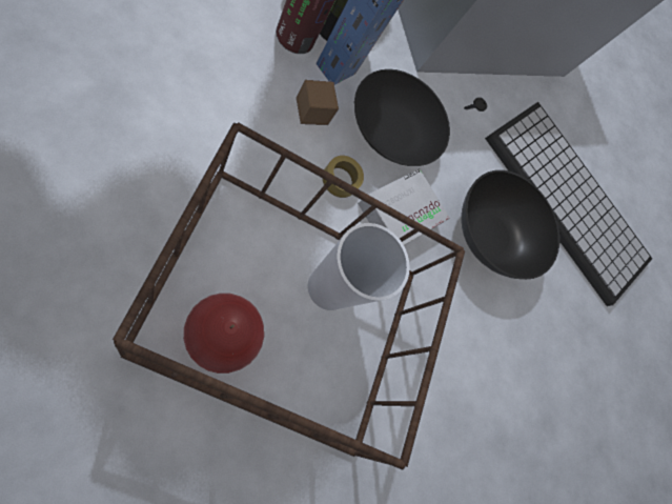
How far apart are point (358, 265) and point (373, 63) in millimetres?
315

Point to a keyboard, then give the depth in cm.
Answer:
(573,202), 69.6 cm

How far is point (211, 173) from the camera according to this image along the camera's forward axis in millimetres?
392

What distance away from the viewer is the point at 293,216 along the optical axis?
1.723ft

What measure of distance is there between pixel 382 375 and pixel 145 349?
268 mm

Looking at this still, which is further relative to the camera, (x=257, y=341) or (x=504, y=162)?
(x=504, y=162)

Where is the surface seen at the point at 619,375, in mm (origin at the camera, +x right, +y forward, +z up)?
(395, 653, -172)

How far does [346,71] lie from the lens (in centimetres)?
59.3

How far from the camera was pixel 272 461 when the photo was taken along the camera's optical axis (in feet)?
1.441

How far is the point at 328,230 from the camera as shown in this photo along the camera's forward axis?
531mm

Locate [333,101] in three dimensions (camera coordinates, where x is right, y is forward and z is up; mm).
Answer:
(-3, 553, 180)

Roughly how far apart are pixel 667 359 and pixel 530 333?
25.3 cm

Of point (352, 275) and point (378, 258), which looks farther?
point (352, 275)

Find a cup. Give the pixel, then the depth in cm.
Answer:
[363,265], 49.3 cm

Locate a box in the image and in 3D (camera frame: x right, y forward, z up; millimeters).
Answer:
[409, 202], at (89, 566, 60)

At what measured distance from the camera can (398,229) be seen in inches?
21.54

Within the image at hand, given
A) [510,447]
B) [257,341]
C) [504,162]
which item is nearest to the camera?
[257,341]

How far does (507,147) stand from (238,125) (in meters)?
0.427

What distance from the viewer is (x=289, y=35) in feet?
1.873

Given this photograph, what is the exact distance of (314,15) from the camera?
53.9 centimetres
